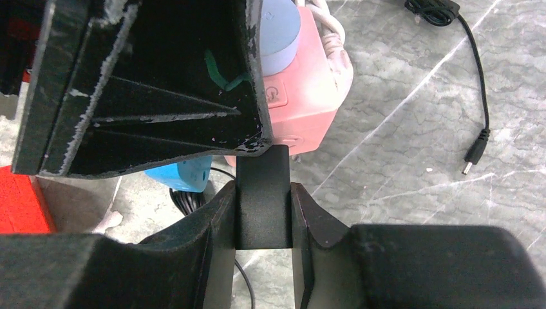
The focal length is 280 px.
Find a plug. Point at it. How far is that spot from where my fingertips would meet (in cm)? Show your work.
Where the fingertips would meet: at (267, 188), depth: about 14.9 cm
Plug: at (474, 154), depth: about 20.0 cm
Ahead = object depth - fingertip depth = 20.0 - 14.9 = 5.1 cm
Right of the fingertips: about 14.8 cm
Down from the fingertips: about -1.8 cm
Distance = sqrt(ahead^2 + right^2 + down^2) = sqrt(5.1^2 + 14.8^2 + (-1.8)^2) = 15.8 cm
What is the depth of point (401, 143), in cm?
20.3
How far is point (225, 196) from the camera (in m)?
0.12
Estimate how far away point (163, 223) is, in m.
0.21
